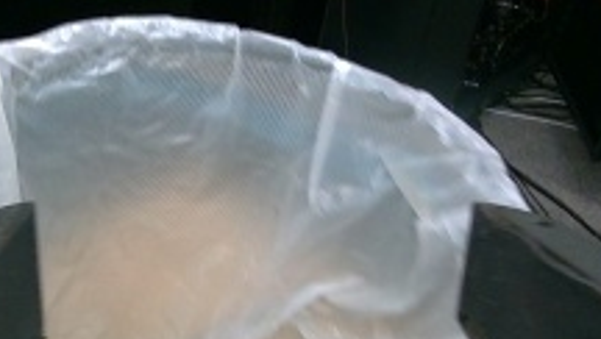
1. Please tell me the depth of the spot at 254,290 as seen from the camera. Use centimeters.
35.2
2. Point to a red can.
Not visible
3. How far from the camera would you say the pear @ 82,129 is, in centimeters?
Pear not found
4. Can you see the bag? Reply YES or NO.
YES
